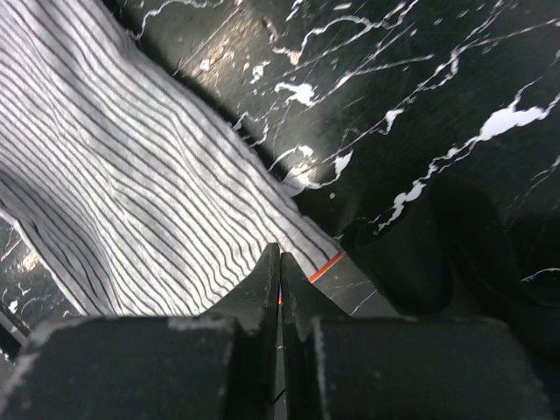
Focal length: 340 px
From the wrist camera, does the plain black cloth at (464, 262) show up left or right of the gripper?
right
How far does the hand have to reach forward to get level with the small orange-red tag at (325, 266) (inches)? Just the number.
0.3
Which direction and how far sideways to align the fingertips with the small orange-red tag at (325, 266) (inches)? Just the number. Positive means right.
+0.9
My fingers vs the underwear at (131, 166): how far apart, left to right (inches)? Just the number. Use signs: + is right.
-3.2
